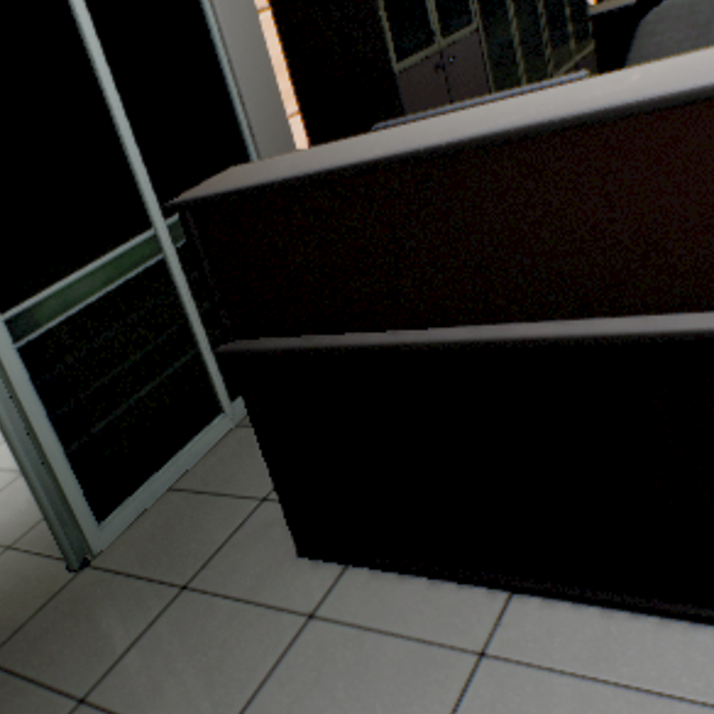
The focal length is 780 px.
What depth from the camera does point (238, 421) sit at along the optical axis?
11.6ft

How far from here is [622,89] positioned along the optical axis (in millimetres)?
1561

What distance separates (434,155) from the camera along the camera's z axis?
1624mm

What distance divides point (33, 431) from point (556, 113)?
1935mm

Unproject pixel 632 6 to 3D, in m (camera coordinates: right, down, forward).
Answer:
(2.06, -2.74, 6.87)

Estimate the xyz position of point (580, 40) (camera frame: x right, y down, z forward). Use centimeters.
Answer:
(152, -226, 621)

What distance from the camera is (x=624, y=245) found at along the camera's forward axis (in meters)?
1.63

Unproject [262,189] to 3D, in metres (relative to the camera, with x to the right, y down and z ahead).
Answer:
(-0.23, -0.39, 1.83)

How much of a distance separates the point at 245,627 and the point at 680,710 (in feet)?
3.63

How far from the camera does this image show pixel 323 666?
6.74 ft

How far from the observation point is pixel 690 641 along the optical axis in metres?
1.92

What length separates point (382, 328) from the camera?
196 cm

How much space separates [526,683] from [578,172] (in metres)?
1.14

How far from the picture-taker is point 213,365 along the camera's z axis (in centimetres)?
341

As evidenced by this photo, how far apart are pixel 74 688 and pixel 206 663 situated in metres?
0.42

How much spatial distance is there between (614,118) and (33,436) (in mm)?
2043

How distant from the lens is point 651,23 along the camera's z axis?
2.73 meters
